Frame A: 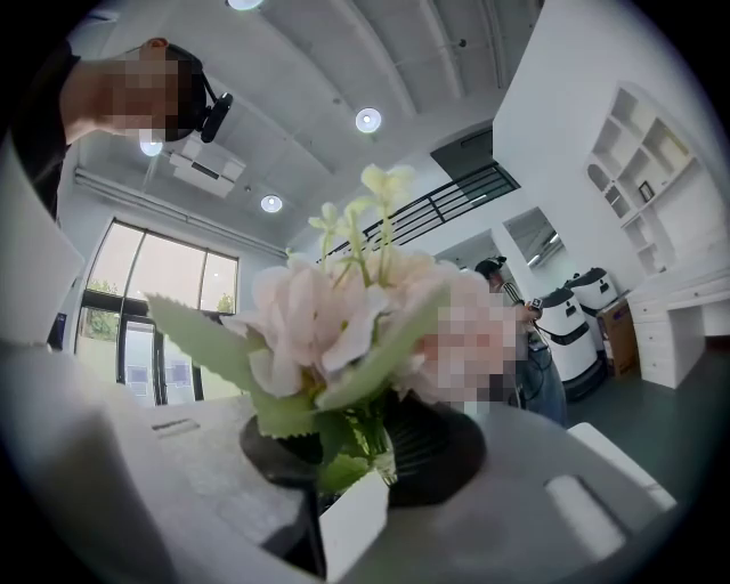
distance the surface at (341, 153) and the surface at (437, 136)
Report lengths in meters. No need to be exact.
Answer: 2.6 m
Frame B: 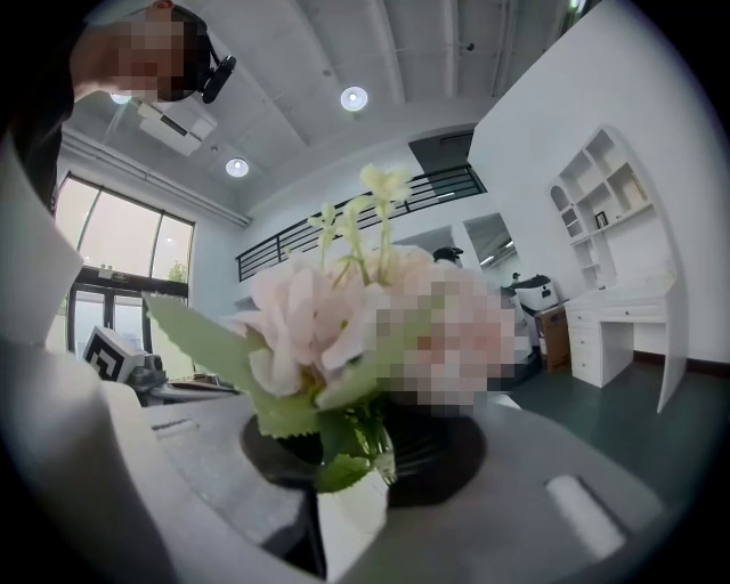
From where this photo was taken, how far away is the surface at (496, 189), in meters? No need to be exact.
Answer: 2.4 m
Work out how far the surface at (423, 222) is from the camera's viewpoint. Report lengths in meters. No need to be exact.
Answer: 3.0 m
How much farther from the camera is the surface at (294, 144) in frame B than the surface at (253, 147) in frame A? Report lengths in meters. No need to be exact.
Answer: 0.6 m
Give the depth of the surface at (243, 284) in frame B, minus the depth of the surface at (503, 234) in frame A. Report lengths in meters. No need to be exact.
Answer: 1.8 m
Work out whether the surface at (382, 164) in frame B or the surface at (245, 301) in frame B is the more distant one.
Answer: the surface at (245, 301) in frame B
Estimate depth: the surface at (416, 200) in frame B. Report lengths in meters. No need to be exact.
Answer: 3.3 m
